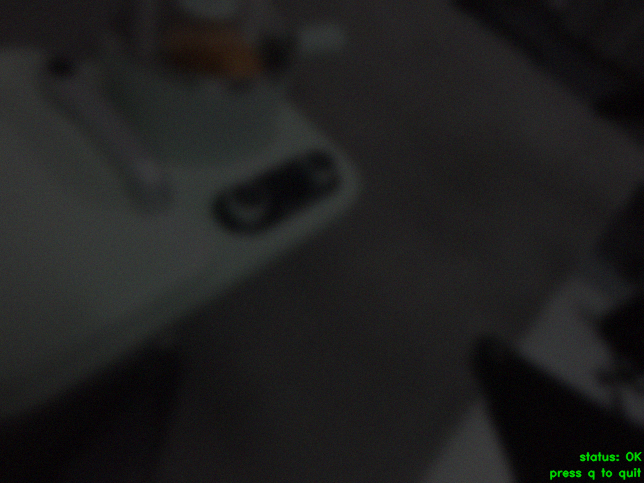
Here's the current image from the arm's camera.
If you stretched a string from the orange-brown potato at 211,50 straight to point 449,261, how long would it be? It comes to 31 centimetres.
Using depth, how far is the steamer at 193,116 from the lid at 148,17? About 10 centimetres.
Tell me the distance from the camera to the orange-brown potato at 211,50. Somewhere near 37 centimetres.
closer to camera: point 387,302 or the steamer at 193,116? That's the steamer at 193,116.
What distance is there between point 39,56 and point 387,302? Around 37 centimetres, point to point.
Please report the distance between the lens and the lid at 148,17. 39 centimetres, roughly.
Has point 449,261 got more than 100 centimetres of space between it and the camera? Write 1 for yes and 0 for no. 0
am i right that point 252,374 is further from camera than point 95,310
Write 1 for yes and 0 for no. 1
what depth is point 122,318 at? Maybe 29 centimetres.
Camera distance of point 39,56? Roughly 39 centimetres from the viewpoint.
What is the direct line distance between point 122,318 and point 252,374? 12 centimetres or so.
